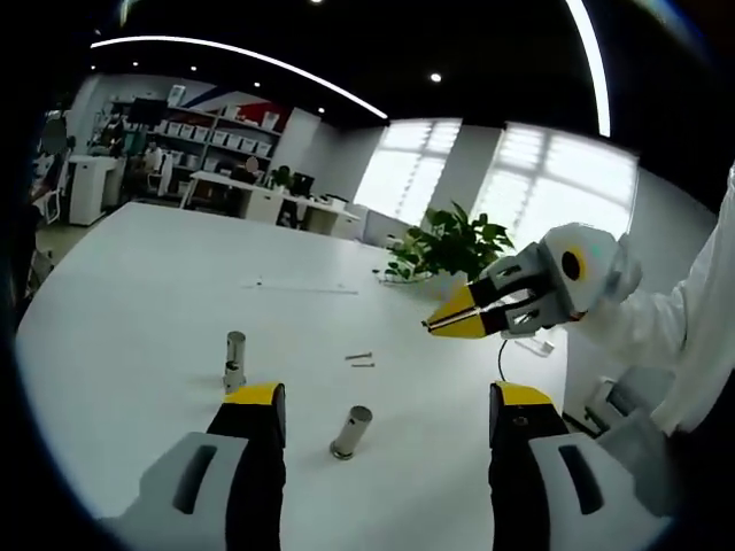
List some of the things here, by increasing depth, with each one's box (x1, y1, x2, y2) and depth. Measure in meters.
metal cylinder: [223, 332, 246, 394]; 0.166 m
metal cylinder: [330, 405, 373, 460]; 0.173 m
green potted plant: [385, 202, 513, 282]; 0.841 m
white desk: [180, 171, 359, 236]; 2.441 m
green potted plant: [270, 165, 294, 193]; 2.882 m
white storage bin: [226, 134, 242, 149]; 3.541 m
white storage bin: [240, 138, 257, 153]; 3.759 m
white storage bin: [263, 111, 279, 131]; 3.797 m
white storage bin: [255, 142, 272, 157]; 4.012 m

